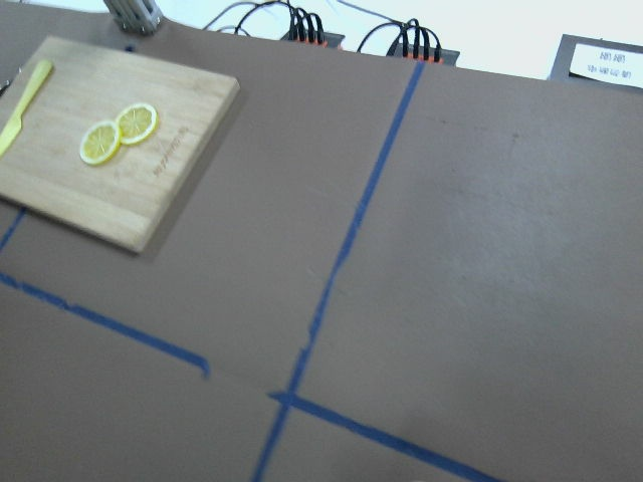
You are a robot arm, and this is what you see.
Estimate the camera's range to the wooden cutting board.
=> 52.4 cm
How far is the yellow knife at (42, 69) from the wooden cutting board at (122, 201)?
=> 27.8 cm
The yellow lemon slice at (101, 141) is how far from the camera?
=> 56.5 cm
